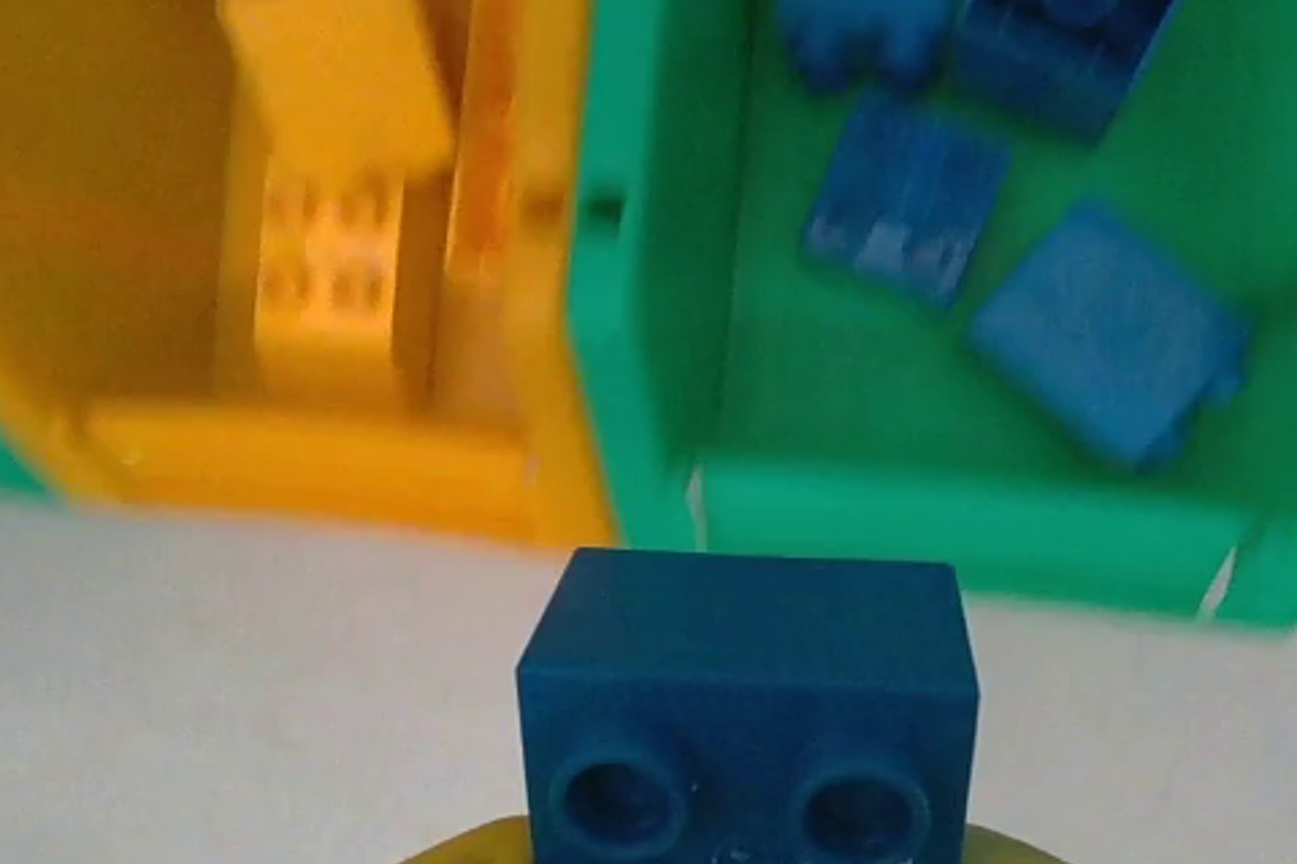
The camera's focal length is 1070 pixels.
**An arrow drawn on the photo from the studs-up brick at pixel x=326, y=28 to the blue lego at pixel x=748, y=727 points which way horizontally, left or right?
A) right
B) left**
A)

**Which of the studs-up brick at pixel x=326, y=28 or the chunky square blue plastic brick at pixel x=911, y=190 does not have the other one to its left, from the camera's view?
A) the studs-up brick
B) the chunky square blue plastic brick**
A)

